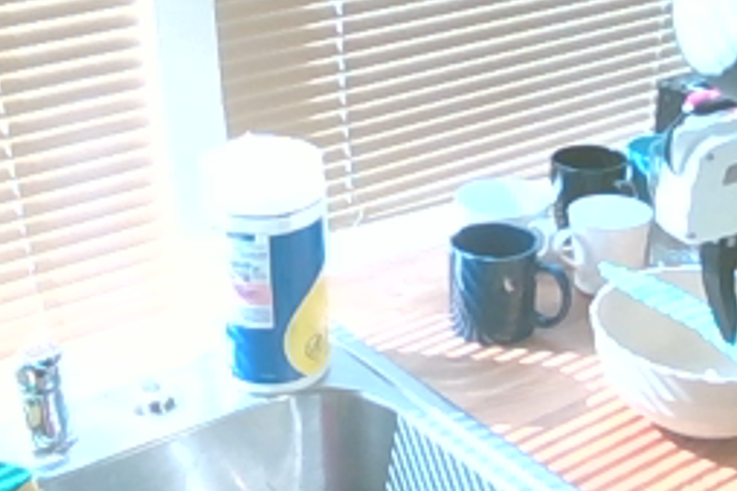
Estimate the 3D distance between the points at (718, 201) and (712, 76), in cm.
15.5
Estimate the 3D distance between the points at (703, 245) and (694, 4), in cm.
23.4
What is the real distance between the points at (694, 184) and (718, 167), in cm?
2.0
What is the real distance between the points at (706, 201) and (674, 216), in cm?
2.3
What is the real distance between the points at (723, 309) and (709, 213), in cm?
8.9
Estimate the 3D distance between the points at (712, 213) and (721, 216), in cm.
0.8
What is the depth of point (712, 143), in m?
0.75
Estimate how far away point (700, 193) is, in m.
0.76
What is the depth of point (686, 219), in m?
0.77
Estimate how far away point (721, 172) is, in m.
0.76
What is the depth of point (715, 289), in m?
0.82
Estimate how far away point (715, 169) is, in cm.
75.8
